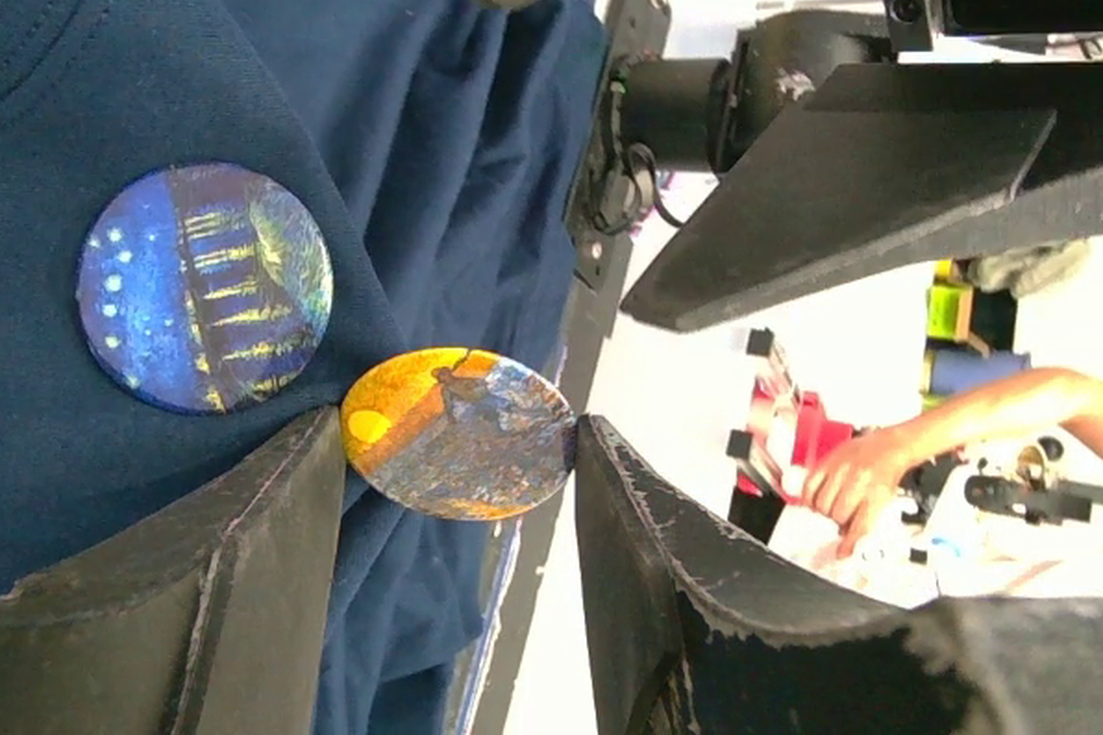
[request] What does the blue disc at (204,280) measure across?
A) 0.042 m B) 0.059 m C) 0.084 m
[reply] A
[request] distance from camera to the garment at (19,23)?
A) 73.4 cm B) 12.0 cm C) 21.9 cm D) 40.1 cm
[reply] B
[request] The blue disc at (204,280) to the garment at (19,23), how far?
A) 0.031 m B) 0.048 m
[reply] B
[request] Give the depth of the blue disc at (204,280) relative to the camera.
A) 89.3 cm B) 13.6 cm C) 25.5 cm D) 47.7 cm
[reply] B
